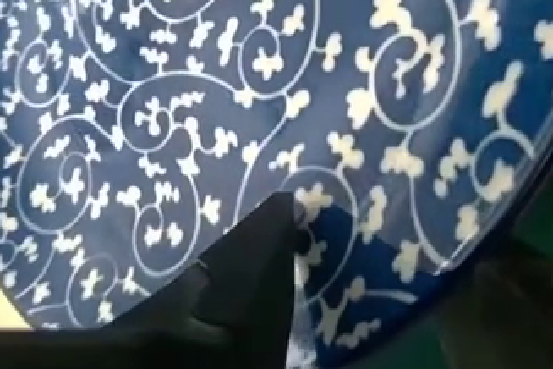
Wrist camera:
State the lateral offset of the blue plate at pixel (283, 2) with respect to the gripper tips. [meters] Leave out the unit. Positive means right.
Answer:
-0.016
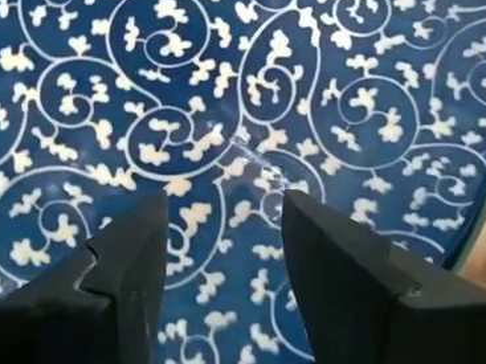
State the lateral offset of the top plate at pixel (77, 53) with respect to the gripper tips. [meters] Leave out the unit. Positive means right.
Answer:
-0.050
